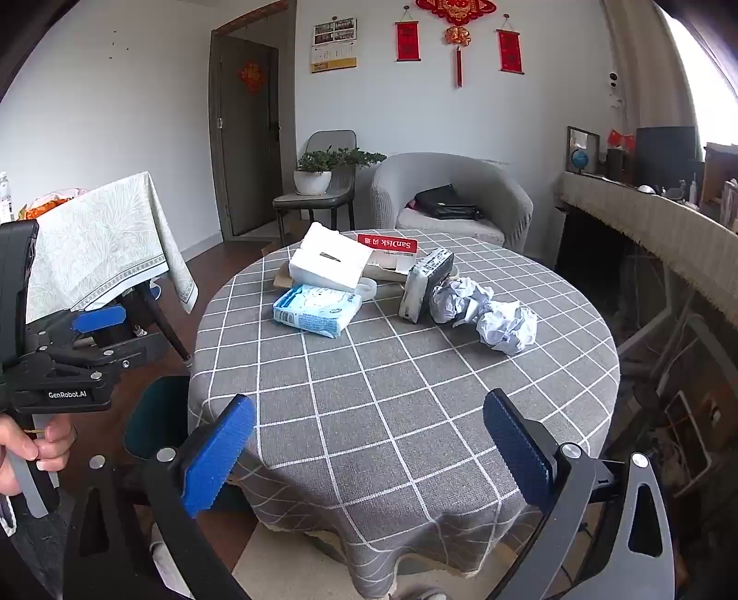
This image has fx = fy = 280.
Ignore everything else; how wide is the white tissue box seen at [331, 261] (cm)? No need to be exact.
about 7 cm
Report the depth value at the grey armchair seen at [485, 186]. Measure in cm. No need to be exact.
about 127 cm
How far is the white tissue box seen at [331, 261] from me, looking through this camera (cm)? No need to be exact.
about 30 cm
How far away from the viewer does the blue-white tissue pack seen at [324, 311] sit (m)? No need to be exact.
about 0.25 m
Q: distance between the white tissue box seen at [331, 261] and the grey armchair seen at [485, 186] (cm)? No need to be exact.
about 131 cm
